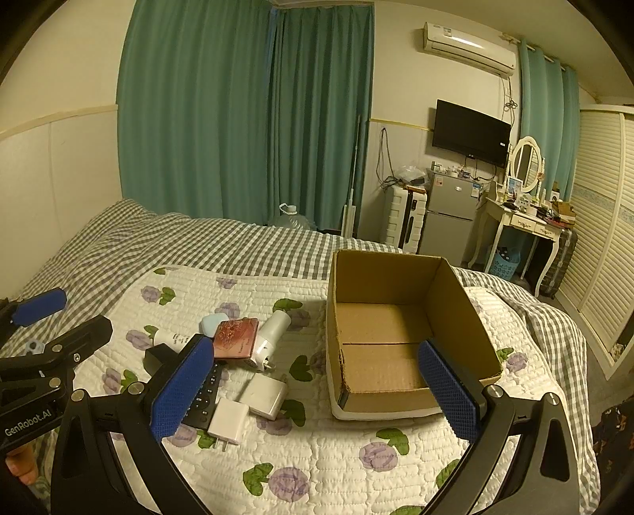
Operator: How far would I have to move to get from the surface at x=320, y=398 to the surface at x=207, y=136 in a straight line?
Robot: 58.8 in.
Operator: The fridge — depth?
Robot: 63.1 in.
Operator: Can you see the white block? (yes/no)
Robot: Yes.
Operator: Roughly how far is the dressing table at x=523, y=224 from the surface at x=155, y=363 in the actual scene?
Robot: 83.1 in.
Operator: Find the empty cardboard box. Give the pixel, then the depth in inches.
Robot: x=396, y=329, 14.3 in
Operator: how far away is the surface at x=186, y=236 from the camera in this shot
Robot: 21.8 in.
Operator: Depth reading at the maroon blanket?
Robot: I don't see a maroon blanket.
